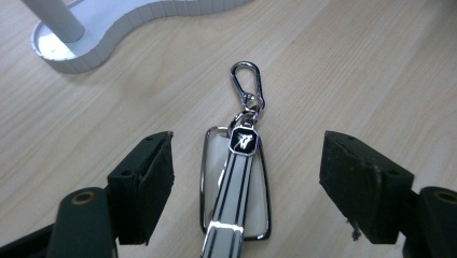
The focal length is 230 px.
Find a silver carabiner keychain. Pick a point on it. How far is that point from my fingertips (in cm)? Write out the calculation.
Where the fingertips would meet: at (249, 142), depth: about 11.2 cm
Silver carabiner keychain: at (235, 213), depth: about 11.2 cm
Forward = object depth - fingertip depth = 11.2 - 11.2 = 0.0 cm
Right of the fingertips: about -0.7 cm
Down from the fingertips: about 3.4 cm
Distance = sqrt(forward^2 + right^2 + down^2) = sqrt(0.0^2 + (-0.7)^2 + 3.4^2) = 3.5 cm
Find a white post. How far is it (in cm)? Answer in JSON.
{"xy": [51, 11], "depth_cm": 15.5}
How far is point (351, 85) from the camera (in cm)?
17.5
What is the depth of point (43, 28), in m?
0.18
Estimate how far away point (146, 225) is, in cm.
7.1
